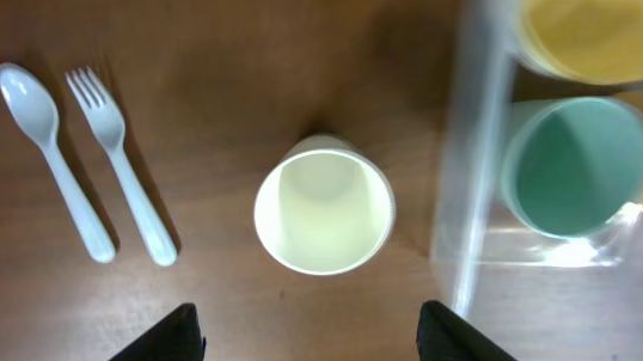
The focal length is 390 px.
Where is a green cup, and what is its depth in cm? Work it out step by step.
Pixel: (588, 123)
Edge pixels: (563, 237), (589, 97)
Apparent size = sqrt((589 - 563)**2 + (237 - 97)**2) = 142 px
Physical size ~ 7.1 cm
Distance from the camera = focal length * physical size / apparent size = 390 * 7.1 / 142 = 19.5 cm
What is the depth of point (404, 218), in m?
0.309
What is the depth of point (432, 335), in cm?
8.5
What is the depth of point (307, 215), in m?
0.274
